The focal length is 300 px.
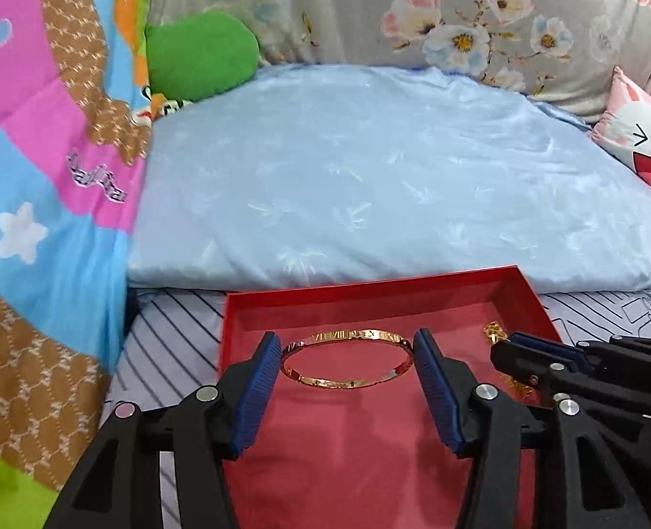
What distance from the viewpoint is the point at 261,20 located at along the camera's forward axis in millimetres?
640

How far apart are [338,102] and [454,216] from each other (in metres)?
0.395

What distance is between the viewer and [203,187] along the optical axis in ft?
1.040

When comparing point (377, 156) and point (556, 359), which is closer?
point (556, 359)

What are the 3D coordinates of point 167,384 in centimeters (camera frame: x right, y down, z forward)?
(-12.9, 9.6, 20.2)

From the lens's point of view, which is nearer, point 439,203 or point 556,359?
point 556,359

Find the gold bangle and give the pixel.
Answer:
(347, 361)

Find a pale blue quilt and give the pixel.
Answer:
[392, 185]

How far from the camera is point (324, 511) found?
142 millimetres

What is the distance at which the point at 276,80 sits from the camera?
0.671m

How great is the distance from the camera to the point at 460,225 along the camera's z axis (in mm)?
280

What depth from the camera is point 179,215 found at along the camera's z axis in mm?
283

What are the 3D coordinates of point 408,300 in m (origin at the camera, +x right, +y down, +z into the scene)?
(0.066, 0.029, 0.230)

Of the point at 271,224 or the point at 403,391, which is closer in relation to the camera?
the point at 403,391

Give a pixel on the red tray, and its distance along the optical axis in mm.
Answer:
[372,289], 216 mm

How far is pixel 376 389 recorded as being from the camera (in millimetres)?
203

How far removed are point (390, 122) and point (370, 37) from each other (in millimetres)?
476

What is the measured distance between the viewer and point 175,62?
1.734 ft

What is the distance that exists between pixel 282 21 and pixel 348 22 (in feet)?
0.640

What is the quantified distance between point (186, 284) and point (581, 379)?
28.6 cm
